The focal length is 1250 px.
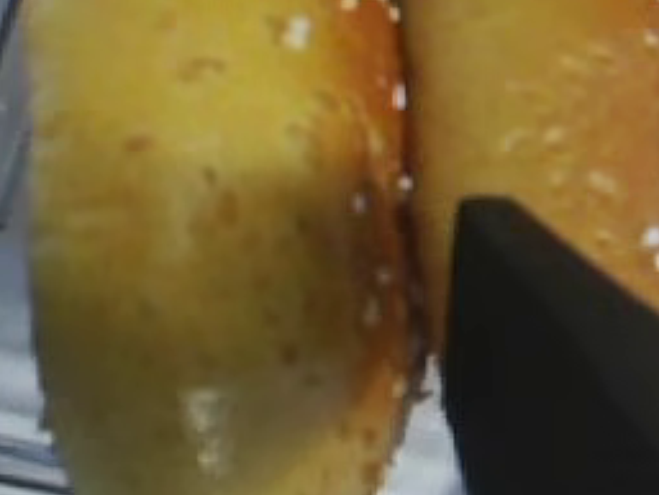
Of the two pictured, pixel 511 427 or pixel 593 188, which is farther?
pixel 593 188

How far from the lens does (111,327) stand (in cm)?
11.5

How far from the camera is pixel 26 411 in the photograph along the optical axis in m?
0.219

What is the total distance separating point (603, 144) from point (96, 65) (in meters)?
0.055

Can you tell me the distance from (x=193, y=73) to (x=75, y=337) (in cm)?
2.7

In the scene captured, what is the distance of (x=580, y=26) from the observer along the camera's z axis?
0.452 ft

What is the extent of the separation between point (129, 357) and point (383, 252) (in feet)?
0.096

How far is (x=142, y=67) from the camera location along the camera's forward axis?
11.2 cm

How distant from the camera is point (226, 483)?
0.124 m

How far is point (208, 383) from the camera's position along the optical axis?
0.117 m

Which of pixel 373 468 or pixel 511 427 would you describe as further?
pixel 373 468

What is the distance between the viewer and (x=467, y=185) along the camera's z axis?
0.439 feet

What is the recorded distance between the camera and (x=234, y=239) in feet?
0.376

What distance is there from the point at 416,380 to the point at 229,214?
4.0 cm

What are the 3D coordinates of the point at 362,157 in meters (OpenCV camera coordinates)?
(0.003, -0.009, 0.126)

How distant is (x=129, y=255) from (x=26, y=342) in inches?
4.22

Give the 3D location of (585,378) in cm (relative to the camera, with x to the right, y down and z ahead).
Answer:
(1.8, 0.9, 9.4)

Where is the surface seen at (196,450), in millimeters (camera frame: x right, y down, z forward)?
(-13, 19, 121)

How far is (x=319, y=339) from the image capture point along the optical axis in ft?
0.403
